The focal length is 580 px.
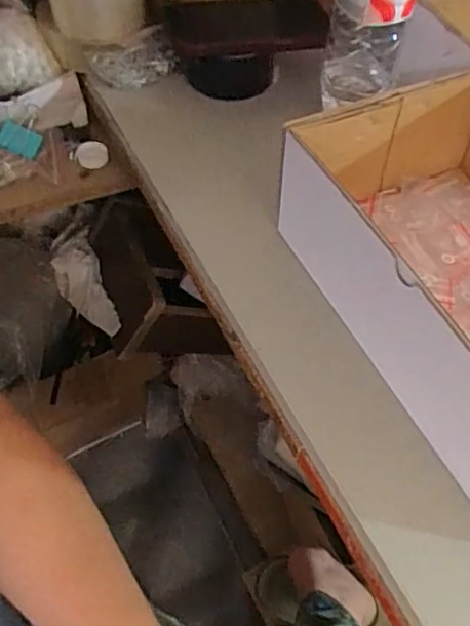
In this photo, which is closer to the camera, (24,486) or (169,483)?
(24,486)

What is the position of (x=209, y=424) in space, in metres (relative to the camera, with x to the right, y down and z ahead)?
(-0.046, 0.208, 1.083)

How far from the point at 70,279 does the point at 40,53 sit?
1.252ft

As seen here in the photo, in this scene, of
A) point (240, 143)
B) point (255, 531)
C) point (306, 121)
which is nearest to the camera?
point (306, 121)

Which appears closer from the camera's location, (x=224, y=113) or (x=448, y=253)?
(x=448, y=253)

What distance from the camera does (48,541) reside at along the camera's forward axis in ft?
1.13

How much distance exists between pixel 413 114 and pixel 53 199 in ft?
1.23

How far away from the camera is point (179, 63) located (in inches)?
24.07

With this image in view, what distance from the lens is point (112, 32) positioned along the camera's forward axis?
0.56m

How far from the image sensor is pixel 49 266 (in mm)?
923

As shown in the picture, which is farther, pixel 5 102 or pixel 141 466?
pixel 141 466

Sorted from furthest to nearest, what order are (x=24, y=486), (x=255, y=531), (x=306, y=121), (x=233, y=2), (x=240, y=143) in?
(x=255, y=531), (x=233, y=2), (x=240, y=143), (x=306, y=121), (x=24, y=486)

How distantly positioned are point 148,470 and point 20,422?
77.7 centimetres

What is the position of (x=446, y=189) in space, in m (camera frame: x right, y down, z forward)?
(0.184, -0.107, 0.495)

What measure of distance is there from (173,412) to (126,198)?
0.43 m

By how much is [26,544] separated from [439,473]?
26.1cm

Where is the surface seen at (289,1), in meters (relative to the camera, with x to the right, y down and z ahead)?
(0.059, -0.332, 0.615)

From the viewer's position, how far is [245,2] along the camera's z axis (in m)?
0.60

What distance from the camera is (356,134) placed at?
435 millimetres

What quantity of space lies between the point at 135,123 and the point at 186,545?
80.5 centimetres

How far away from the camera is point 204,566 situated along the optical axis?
1.07 m

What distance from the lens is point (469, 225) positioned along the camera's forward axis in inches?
18.24

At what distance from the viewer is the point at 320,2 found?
62.0 centimetres
